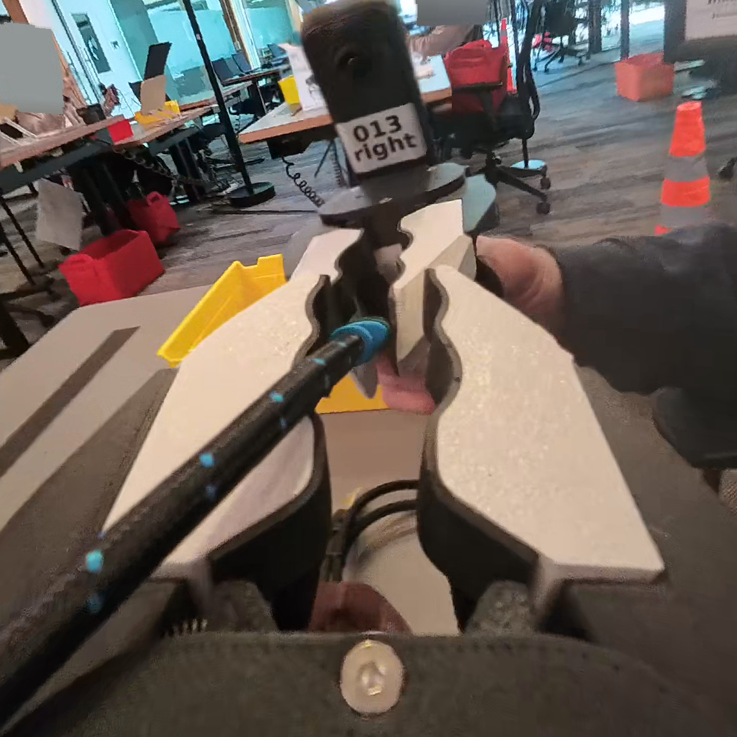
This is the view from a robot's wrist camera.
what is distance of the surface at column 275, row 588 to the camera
Somewhere near 0.077 m.
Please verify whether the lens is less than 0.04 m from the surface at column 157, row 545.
no
